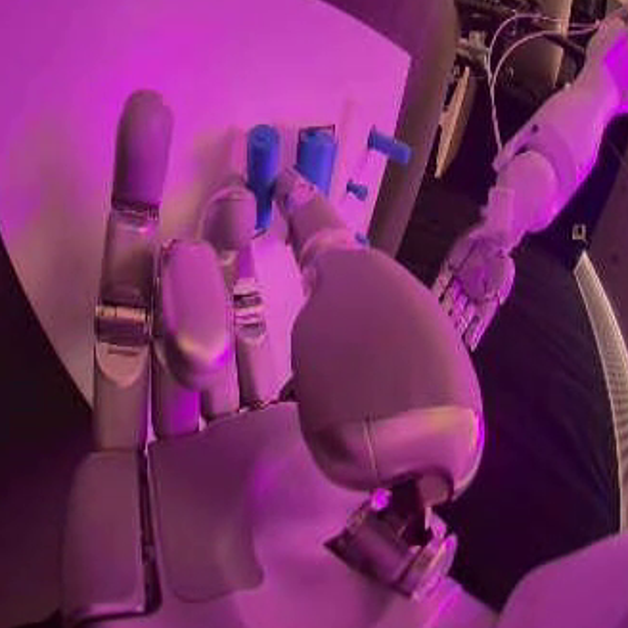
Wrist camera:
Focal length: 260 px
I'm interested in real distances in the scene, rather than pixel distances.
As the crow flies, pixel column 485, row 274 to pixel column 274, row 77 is 37 cm.
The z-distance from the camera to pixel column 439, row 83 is 41 cm.
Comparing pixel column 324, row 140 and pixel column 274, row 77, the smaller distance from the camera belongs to pixel column 274, row 77.
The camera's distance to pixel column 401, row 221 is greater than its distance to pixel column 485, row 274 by 25 cm.
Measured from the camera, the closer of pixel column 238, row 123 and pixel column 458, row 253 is pixel column 238, row 123.
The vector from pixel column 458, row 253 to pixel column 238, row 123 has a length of 39 cm.
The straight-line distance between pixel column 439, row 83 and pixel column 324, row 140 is 48 cm.
